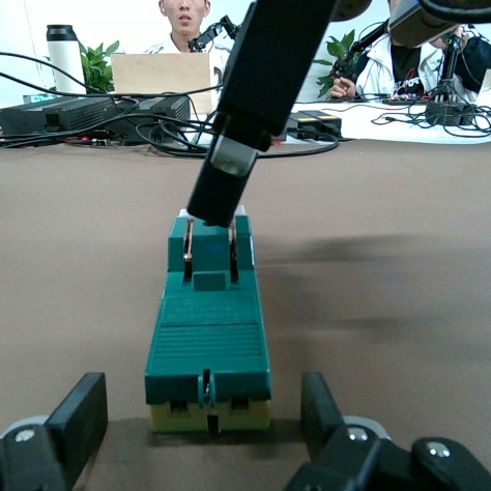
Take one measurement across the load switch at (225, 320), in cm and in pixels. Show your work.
Real size ≈ 4.3 cm
Opposite edges: (155, 324), (263, 318)
Apparent size = √((263 − 155)² + (324 − 318)²) = 108 px
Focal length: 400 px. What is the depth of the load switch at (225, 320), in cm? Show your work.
Distance from the camera = focal length × real size ÷ apparent size = 400 × 4.3 ÷ 108 = 15.9 cm
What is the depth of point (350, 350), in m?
0.19
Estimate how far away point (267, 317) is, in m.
0.21
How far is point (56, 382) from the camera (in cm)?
17.3
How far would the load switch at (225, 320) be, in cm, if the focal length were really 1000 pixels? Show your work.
Distance from the camera = focal length × real size ÷ apparent size = 1000 × 4.3 ÷ 108 = 39.8 cm
